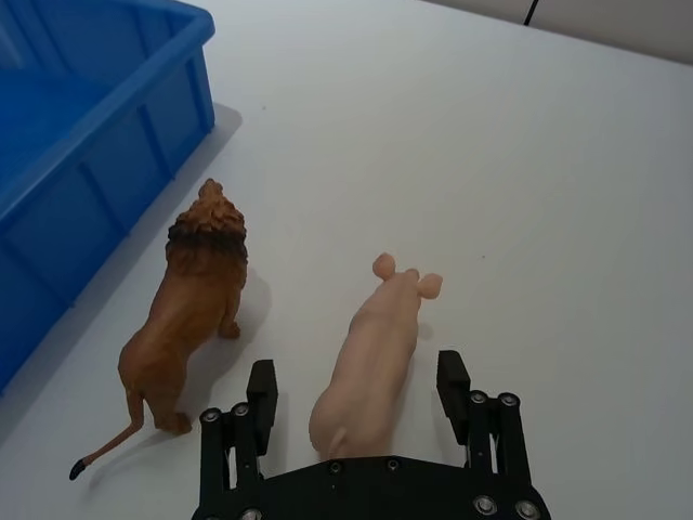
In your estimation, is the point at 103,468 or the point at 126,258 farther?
the point at 126,258

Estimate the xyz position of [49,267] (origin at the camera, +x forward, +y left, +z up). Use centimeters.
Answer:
(18.9, 13.2, -0.3)

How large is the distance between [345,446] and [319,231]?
0.421 feet

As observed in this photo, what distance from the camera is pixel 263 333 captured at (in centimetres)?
21.3

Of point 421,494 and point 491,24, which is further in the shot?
point 491,24

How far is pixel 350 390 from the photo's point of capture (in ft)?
0.511

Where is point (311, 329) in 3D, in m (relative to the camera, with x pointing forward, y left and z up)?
(0.215, 0.017, -0.035)

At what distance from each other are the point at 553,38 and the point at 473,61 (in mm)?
94

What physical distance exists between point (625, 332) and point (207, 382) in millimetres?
216

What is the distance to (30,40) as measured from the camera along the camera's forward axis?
293 mm

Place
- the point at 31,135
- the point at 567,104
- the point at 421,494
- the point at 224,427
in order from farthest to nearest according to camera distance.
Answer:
1. the point at 567,104
2. the point at 31,135
3. the point at 224,427
4. the point at 421,494

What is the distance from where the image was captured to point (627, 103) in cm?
34.4

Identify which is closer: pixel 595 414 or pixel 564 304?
pixel 595 414

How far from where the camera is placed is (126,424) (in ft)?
0.603

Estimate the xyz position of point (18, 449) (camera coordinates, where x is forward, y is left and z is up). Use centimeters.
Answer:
(17.5, 13.5, -7.8)

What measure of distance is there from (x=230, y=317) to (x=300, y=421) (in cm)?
5.6

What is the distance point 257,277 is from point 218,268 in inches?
2.35

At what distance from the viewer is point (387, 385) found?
16.2 cm

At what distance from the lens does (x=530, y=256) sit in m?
0.251

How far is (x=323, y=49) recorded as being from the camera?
361mm

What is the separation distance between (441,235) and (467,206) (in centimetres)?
3.2

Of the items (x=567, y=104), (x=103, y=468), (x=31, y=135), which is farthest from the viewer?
(x=567, y=104)

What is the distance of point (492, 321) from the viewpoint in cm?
22.5
